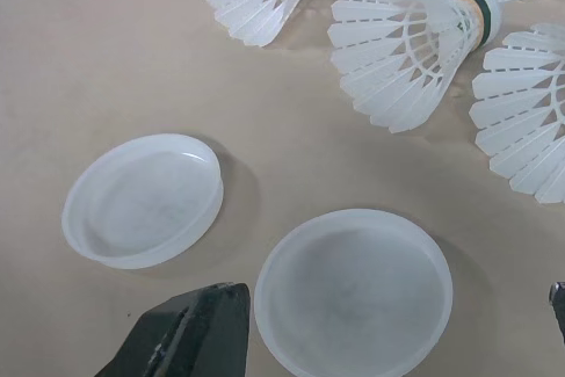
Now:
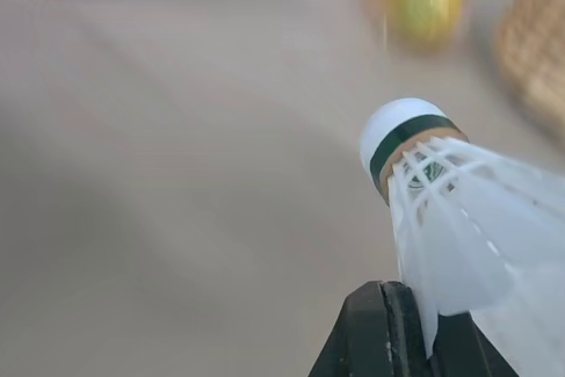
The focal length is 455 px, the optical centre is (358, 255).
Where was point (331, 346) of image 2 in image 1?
on the gripper
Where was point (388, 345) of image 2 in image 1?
on the gripper
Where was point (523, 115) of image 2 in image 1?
out of view
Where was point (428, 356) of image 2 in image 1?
on the gripper
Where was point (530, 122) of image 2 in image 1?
out of view
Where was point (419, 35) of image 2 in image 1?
out of view
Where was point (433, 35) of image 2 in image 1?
out of view
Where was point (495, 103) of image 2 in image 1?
out of view
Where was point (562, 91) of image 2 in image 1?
out of view
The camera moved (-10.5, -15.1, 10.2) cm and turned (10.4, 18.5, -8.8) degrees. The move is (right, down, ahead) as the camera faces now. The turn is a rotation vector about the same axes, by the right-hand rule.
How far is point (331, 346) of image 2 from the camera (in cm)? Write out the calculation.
In image 1: it moves with the camera, so can't triangulate
Depth ≈ 7.1 cm
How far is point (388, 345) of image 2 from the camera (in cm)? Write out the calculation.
In image 1: it moves with the camera, so can't triangulate
Depth ≈ 6.7 cm
